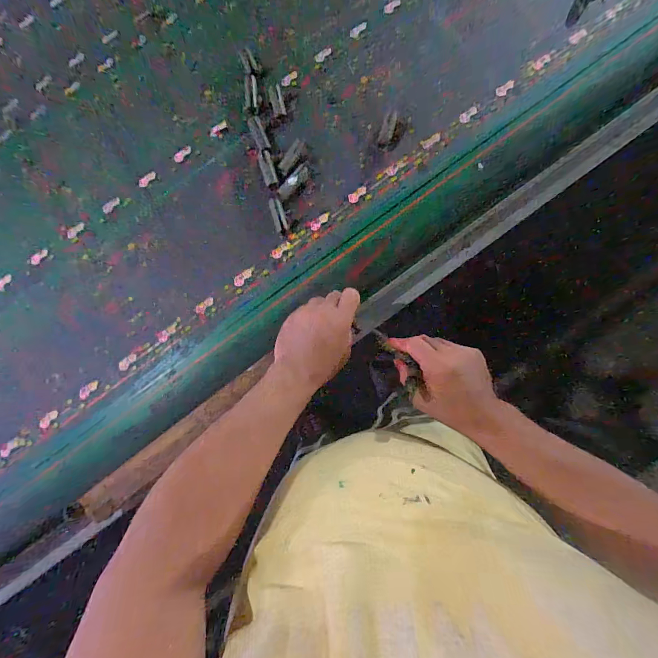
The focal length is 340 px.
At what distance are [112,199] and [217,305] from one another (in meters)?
0.255

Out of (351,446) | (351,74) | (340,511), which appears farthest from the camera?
(351,74)

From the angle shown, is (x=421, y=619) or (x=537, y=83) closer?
(x=421, y=619)

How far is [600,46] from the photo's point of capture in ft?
1.823

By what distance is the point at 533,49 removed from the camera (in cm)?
57.3

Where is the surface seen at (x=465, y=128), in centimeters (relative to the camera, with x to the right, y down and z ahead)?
(22.1, -32.4, 55.5)

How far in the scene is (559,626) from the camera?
19.7cm

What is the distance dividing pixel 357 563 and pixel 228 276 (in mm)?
432

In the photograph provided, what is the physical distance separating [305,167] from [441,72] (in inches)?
11.41

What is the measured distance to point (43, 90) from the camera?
1.606ft

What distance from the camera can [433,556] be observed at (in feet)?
0.828

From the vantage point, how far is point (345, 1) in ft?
1.986

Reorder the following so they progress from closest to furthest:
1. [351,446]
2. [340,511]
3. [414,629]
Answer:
[414,629] < [340,511] < [351,446]

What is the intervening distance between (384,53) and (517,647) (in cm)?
77.1

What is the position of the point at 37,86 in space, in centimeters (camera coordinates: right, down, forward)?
(-41.0, -34.1, 48.2)

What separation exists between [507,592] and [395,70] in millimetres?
717

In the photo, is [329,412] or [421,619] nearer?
[421,619]

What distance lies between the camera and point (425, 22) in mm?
605

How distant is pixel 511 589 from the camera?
22.2 cm

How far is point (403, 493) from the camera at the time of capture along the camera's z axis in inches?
12.19

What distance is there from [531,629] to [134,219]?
68.7 centimetres

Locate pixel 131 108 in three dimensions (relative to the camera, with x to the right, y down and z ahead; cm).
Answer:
(-32.7, -36.5, 56.7)

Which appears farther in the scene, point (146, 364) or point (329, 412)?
point (146, 364)
